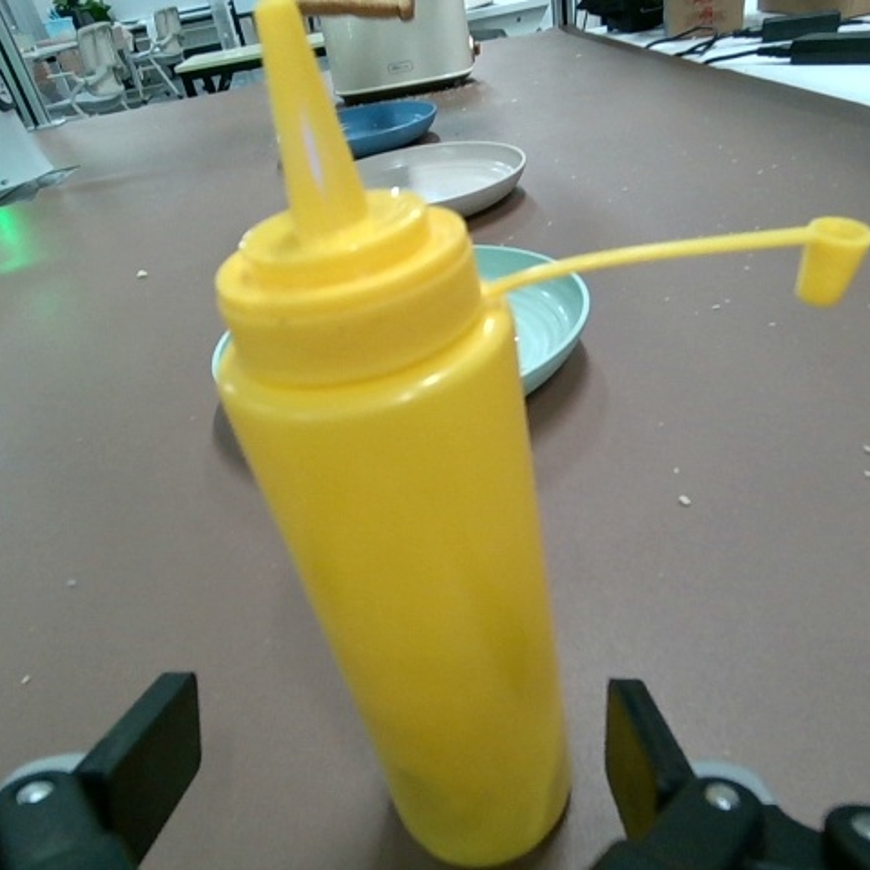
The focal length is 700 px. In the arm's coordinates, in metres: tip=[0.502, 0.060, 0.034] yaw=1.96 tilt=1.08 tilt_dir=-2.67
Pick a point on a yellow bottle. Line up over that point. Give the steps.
Yellow bottle: at (406, 544)
Going straight down, the gripper lands at: (409, 693)
Error right in the image ≈ 0.014 m
Error up in the image ≈ -0.021 m (measured in the arm's xy plane; from this camera angle, the point appears above the landing spot)
Image right, in the arm's axes = (cos(yaw), sin(yaw)) = (cos(1.96), sin(1.96)) = (-0.379, 0.925)
Image up, in the arm's axes = (-sin(yaw), cos(yaw)) = (-0.925, -0.379)
Move = error right * image right + error up * image up = 0.014 * (-0.379, 0.925) + (-0.021) * (-0.925, -0.379) = (0.014, 0.021) m
Goal = tip + move = (0.502, 0.060) + (0.014, 0.021) = (0.516, 0.081) m
Distance to move = sqrt(0.014^2 + 0.021^2) = 0.025 m
Lined up already (within 0.02 m)? 0.025 >= 0.02, so no
